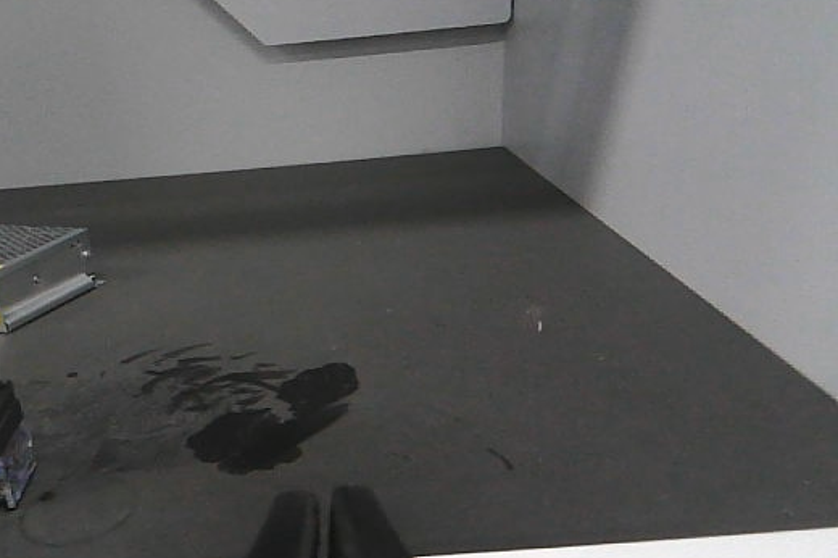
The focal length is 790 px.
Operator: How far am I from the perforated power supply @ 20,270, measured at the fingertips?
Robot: 44.3 centimeters
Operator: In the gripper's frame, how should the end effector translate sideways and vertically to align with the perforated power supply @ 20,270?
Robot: left by 18.7 centimeters, down by 6.4 centimeters
